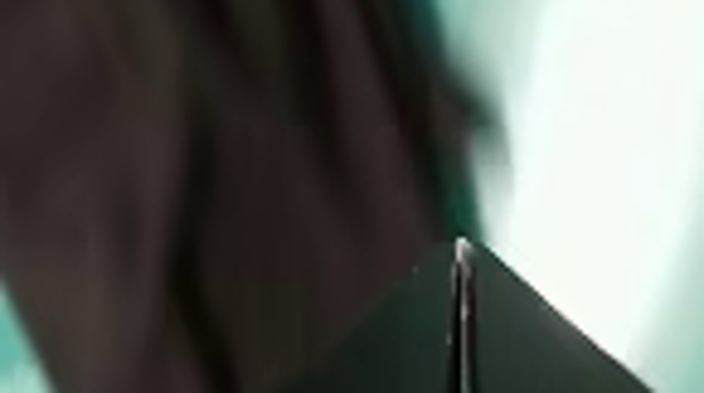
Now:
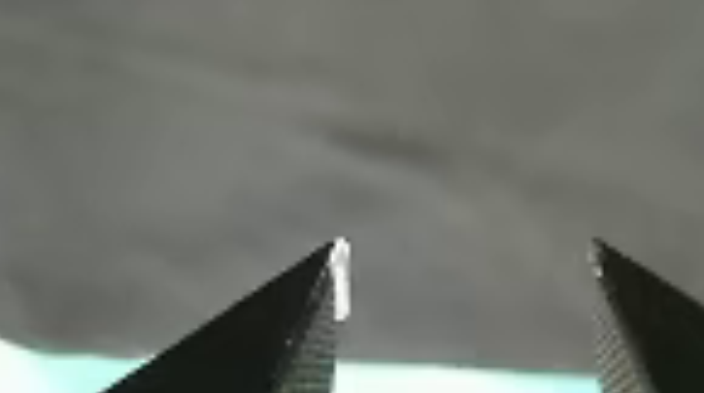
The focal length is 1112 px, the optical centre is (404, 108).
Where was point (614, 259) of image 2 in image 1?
on the gripper
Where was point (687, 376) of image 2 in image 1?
on the gripper
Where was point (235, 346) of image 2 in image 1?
on the gripper
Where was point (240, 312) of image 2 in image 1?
on the gripper
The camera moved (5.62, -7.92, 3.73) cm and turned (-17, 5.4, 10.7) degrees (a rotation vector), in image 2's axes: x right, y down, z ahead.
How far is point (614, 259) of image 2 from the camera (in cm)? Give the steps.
Match in image 1: it moves with the camera, so can't triangulate
Estimated depth ~ 15.9 cm
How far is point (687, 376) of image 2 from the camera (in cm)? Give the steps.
Match in image 1: it moves with the camera, so can't triangulate
Estimated depth ~ 12.1 cm
